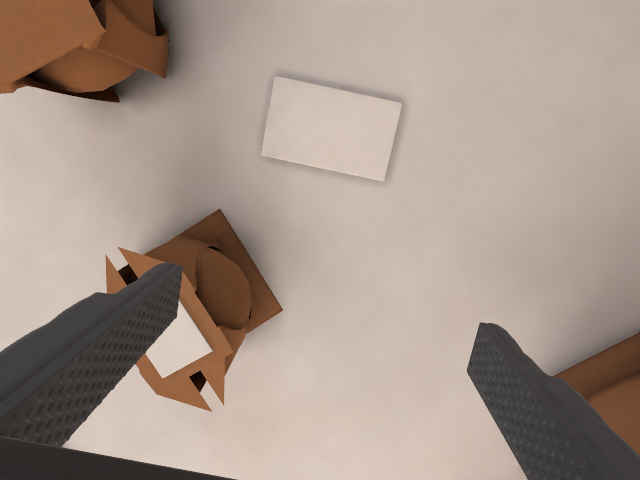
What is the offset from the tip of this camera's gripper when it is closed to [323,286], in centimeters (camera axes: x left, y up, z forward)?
(-0.1, -1.6, 30.5)

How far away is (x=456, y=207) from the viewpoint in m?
0.489

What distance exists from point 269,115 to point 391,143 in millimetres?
125

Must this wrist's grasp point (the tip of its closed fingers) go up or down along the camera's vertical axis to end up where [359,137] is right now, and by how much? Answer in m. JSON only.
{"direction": "up", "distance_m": 0.137}

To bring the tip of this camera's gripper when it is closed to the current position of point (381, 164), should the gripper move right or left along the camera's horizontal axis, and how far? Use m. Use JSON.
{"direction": "right", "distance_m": 0.059}

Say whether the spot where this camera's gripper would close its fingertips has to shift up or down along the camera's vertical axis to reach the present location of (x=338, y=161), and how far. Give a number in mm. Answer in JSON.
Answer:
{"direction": "up", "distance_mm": 114}

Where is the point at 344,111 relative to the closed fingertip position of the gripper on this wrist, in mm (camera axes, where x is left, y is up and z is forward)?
(-21, 162, 263)

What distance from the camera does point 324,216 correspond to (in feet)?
1.625

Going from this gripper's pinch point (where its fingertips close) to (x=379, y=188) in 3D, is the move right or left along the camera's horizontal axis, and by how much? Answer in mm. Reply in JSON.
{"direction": "right", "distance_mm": 58}

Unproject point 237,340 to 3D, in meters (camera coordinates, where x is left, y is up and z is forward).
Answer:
(0.074, -0.090, 0.425)

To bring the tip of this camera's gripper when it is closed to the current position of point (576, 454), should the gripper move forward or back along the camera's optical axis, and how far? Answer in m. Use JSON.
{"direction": "back", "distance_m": 0.084}

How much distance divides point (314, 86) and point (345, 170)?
88mm

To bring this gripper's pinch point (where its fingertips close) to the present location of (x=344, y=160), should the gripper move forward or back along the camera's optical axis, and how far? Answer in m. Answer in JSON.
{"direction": "forward", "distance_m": 0.273}

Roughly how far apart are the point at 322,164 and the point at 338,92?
0.236ft

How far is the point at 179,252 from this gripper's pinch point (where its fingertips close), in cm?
24.9

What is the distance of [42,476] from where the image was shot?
0.066 meters

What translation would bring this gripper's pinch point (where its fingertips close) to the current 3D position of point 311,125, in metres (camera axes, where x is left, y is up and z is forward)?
(0.011, 0.149, 0.267)

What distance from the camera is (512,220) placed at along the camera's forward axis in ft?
1.609

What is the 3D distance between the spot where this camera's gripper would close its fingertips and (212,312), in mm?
220

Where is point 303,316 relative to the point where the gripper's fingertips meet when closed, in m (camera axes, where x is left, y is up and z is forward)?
(0.021, -0.049, 0.312)
